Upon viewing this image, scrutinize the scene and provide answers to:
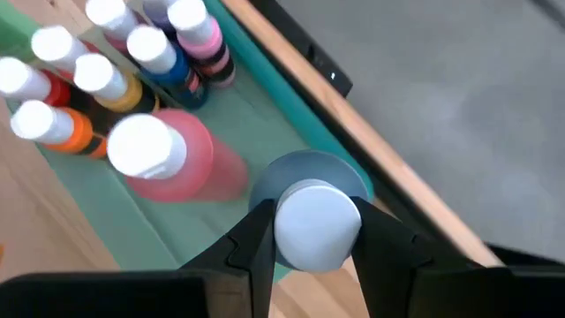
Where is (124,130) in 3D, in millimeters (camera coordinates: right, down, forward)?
(-68, -12, 118)

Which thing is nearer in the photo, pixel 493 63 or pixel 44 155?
pixel 44 155

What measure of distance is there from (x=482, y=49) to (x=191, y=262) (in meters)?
1.50

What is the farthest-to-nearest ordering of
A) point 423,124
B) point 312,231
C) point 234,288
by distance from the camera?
point 423,124 → point 312,231 → point 234,288

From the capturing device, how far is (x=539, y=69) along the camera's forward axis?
1.19 meters

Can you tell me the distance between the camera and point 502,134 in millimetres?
1152

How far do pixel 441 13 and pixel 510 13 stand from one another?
299mm

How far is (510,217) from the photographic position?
1.10 meters

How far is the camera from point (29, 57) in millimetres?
294

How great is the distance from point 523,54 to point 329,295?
1.46 metres

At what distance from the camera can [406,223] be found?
0.874ft

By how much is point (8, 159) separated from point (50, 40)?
0.562 feet

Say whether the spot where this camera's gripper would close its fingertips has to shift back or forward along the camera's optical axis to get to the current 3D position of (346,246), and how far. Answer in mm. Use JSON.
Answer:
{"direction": "back", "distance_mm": 23}

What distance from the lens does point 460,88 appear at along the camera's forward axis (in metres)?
1.18

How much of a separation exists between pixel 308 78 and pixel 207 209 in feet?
0.53

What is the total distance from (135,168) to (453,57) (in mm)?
1387

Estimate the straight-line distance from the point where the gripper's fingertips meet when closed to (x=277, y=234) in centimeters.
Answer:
2.8

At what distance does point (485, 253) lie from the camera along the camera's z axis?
257 mm

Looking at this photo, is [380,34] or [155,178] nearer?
[155,178]

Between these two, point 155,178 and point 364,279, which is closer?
point 364,279

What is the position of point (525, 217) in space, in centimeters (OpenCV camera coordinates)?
(92.2, 22.9, 110.2)

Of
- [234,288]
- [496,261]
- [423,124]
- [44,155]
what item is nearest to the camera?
[234,288]

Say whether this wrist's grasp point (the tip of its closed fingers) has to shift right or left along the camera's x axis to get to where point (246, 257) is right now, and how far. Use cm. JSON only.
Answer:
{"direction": "left", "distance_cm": 2.0}

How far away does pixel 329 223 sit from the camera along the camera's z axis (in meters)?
0.09

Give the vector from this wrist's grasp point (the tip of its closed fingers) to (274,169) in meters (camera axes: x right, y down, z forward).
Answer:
(-0.016, -0.014, 0.003)

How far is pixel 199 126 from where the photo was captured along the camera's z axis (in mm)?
149

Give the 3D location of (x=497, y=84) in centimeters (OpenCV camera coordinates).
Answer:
(87.0, -31.0, 118.1)
